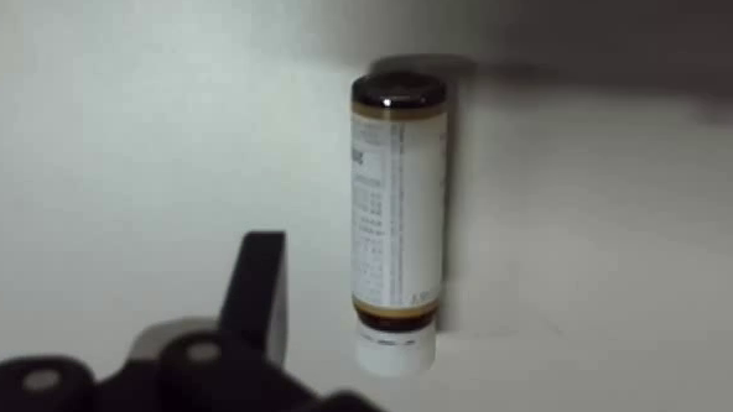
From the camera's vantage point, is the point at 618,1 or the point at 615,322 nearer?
the point at 618,1

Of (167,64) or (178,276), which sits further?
(178,276)

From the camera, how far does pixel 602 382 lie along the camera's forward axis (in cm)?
26.3

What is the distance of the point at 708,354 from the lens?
256 mm

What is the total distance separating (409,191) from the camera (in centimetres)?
23.0

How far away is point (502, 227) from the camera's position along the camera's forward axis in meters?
0.250

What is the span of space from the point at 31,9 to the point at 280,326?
14.1cm

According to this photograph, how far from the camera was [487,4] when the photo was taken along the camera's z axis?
0.750 feet

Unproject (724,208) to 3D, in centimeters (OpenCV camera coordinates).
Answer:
(9.5, 0.1, 24.2)

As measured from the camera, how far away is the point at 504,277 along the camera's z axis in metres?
0.256

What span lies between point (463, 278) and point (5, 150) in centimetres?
13.5

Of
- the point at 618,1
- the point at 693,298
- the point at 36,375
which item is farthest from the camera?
the point at 693,298

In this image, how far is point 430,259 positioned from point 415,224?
0.50 inches

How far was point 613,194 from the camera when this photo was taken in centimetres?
24.4

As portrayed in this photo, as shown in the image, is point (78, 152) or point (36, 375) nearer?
point (36, 375)

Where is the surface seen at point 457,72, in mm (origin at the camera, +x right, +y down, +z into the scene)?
(24, -35, 236)

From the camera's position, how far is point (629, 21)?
0.741ft

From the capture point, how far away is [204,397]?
0.107 meters

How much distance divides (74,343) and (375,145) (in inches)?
4.73

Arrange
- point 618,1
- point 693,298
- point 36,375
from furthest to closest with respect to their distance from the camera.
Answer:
1. point 693,298
2. point 618,1
3. point 36,375

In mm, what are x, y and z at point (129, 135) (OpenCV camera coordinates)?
(-66, -20, 251)

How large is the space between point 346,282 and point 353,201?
0.033 metres

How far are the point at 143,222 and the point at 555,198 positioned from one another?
4.58 inches
